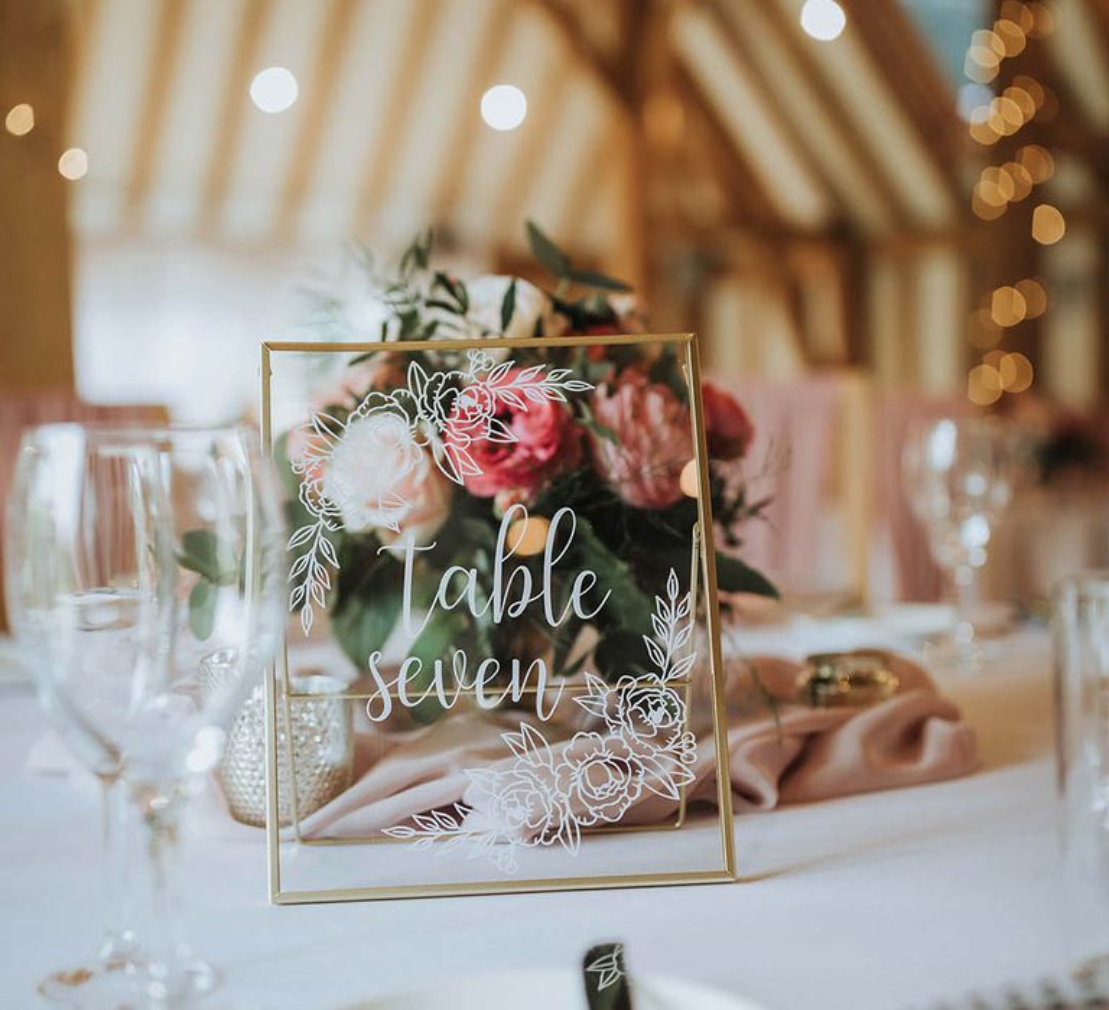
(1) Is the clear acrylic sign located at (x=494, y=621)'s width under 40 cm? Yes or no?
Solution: yes
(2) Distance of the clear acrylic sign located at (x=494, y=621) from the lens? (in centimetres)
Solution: 75.7 cm or so.
